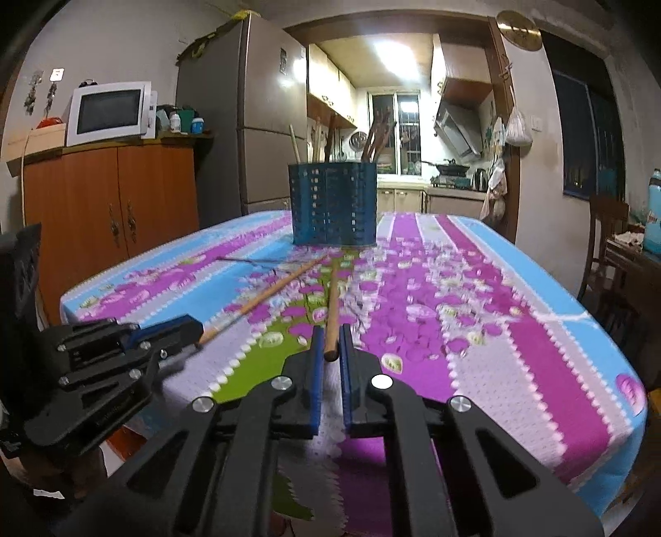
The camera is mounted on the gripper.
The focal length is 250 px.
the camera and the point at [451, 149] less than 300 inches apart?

Yes.

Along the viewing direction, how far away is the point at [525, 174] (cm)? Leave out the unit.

109.6

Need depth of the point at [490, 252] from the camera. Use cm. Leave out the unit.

37.3

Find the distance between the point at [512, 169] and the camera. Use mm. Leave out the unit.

1144

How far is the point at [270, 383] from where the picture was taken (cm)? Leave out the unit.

7.7

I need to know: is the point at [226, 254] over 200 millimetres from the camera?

Yes.

